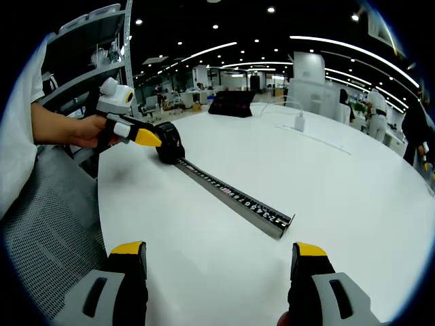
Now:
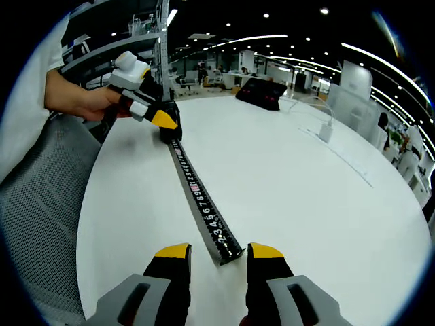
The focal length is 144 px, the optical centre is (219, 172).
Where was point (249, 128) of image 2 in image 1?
[236, 135]
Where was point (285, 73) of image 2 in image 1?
[238, 79]
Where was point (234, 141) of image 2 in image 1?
[231, 149]
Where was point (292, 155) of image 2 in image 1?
[282, 148]
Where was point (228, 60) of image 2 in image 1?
[183, 79]
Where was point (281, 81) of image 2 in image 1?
[236, 88]
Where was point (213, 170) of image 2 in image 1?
[229, 175]
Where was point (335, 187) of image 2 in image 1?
[324, 161]
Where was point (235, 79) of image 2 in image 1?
[193, 96]
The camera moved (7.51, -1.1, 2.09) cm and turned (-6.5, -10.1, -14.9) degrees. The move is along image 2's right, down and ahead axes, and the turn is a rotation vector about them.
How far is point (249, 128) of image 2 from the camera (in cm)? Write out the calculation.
In image 1: (236, 135)
Lens distortion: small
With the camera's turn undone = (236, 135) rotated by (6.5, 10.1, 14.9) degrees = (275, 125)
Shift in x = 275 - 249 = 26 px
Pixels from centre = 275 - 219 = 56 px
Depth = (focal length × move right - pixels from centre × move ahead) / shift = (144 × 7.51 - 56 × 2.09) / 26 = (1081.44 - 117.04) / 26 = 964.4 / 26 = 37.1 cm
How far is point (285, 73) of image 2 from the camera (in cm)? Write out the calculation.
In image 1: (238, 79)
Lens distortion: too large to triangulate
Depth ≈ 422.3 cm
